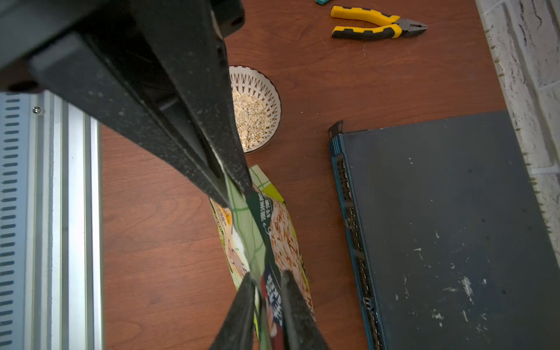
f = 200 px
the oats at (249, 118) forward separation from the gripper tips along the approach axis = 8.7 in
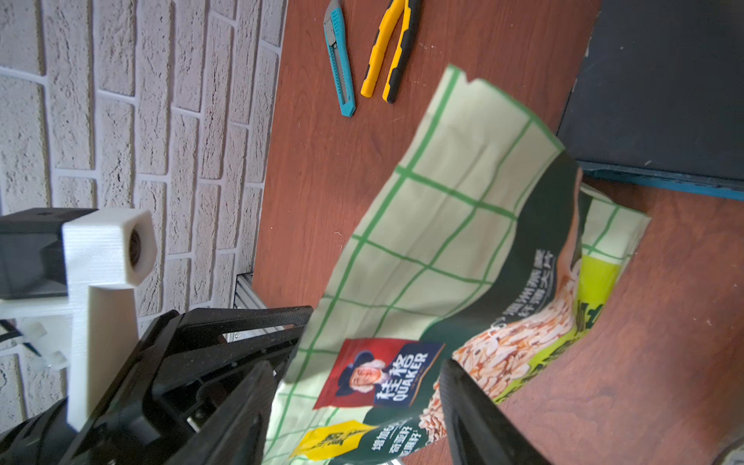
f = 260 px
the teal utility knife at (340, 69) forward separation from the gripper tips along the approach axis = 14.3 in
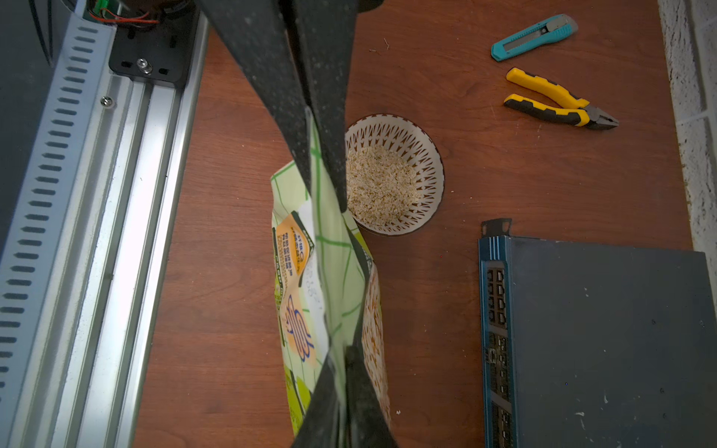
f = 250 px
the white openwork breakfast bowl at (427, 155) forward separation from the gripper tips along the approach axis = 8.0 in
